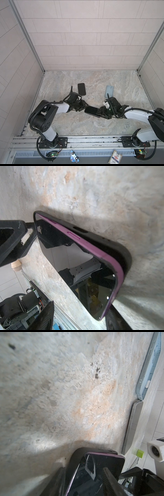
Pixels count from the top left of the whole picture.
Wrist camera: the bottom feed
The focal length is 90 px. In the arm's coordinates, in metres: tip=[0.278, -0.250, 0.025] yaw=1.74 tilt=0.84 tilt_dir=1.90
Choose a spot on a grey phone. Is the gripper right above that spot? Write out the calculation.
Grey phone: at (133, 425)
Where the gripper would land: (79, 469)
Offset right in the picture ≈ 0.214 m
Offset up in the picture ≈ -0.021 m (measured in the arm's xy plane; from this camera angle, the point appears above the landing spot)
Picture right, in the arm's axes = (cos(yaw), sin(yaw)) = (cos(1.74), sin(1.74)) = (-0.168, 0.986)
Picture up, in the arm's axes = (-sin(yaw), cos(yaw)) = (-0.986, -0.168)
Move = offset right × picture right + offset up × picture up = 0.214 × (-0.168, 0.986) + (-0.021) × (-0.986, -0.168) = (-0.015, 0.215) m
Target = tip + move = (0.278, -0.250) + (-0.015, 0.215) = (0.263, -0.035) m
Length of the move = √((-0.015)² + 0.215²) = 0.216 m
Lined up (within 0.02 m)? 0.216 ≥ 0.02, so no
